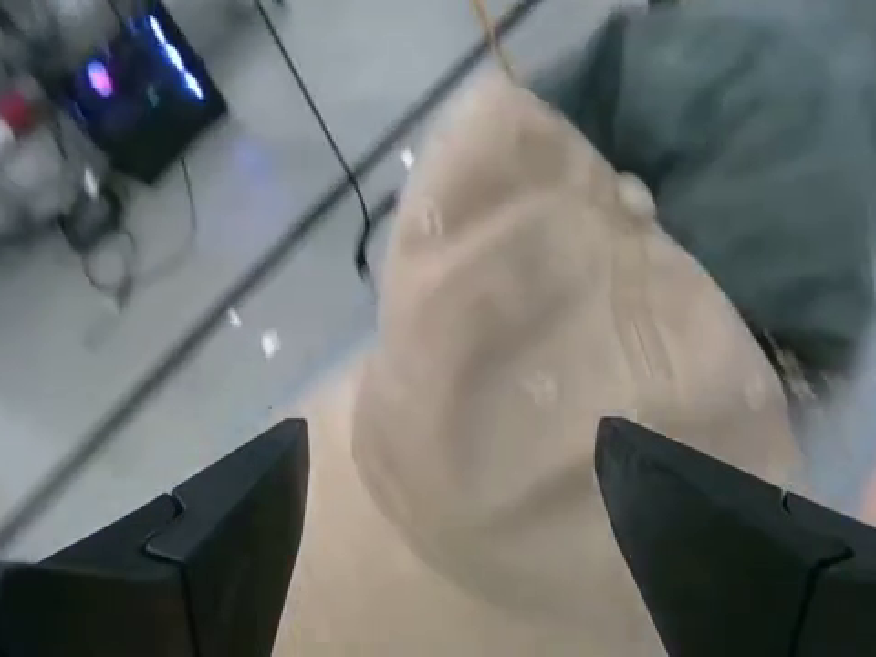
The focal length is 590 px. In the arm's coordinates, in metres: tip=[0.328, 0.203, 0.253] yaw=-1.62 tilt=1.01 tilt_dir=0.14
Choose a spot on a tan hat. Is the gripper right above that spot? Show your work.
Tan hat: at (561, 325)
Where the gripper would land: (509, 552)
Gap right in the picture ≈ 0.026 m
Gap up in the picture ≈ 0.059 m
Picture right, in the arm's axes = (cos(yaw), sin(yaw)) = (cos(-1.62), sin(-1.62)) = (-0.049, -0.999)
Picture up, in the arm's axes = (-sin(yaw), cos(yaw)) = (0.999, -0.049)
Move = gap right × picture right + gap up × picture up = 0.026 × (-0.049, -0.999) + 0.059 × (0.999, -0.049) = (0.058, -0.029) m
Goal = tip + move = (0.328, 0.203) + (0.058, -0.029) = (0.386, 0.174) m
Distance to move = √(0.058² + (-0.029)²) = 0.065 m
Lined up (within 0.02 m)? 0.065 ≥ 0.02, so no
